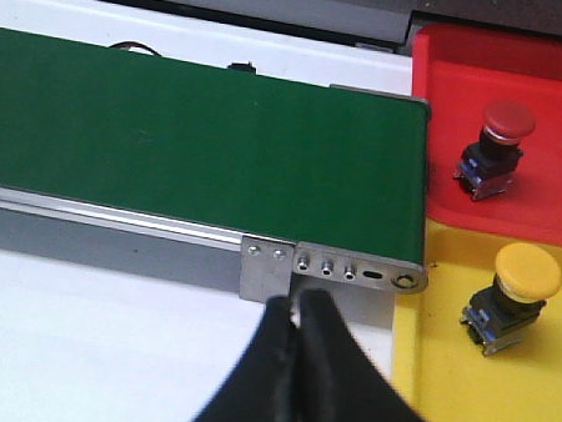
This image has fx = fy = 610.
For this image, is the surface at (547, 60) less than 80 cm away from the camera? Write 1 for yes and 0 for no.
1

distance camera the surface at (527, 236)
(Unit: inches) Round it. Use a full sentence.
The distance from the camera to the surface at (527, 236) is 17 in.

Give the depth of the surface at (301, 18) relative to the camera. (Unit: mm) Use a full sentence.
From the lens, the surface at (301, 18) is about 606 mm away.

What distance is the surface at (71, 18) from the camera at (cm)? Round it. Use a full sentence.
The surface at (71, 18) sits 61 cm from the camera.

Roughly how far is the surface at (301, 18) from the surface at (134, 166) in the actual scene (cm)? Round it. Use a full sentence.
The surface at (134, 166) lies at a distance from the surface at (301, 18) of about 29 cm.

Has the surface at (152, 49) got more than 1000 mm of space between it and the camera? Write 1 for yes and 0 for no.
0

